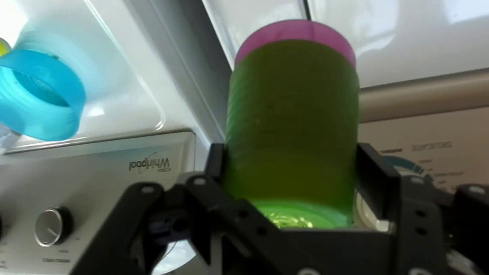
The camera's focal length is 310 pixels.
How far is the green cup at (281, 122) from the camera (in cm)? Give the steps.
True span ≈ 6.6 cm
Edges: (227, 120), (357, 127)
Apparent span = √((357 - 227)² + (127 - 120)²) = 130 px
Depth = focal length · true span / apparent span = 310 · 6.6 / 130 = 15.7 cm
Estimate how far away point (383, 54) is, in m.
0.298
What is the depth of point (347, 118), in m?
0.153
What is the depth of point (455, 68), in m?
0.297
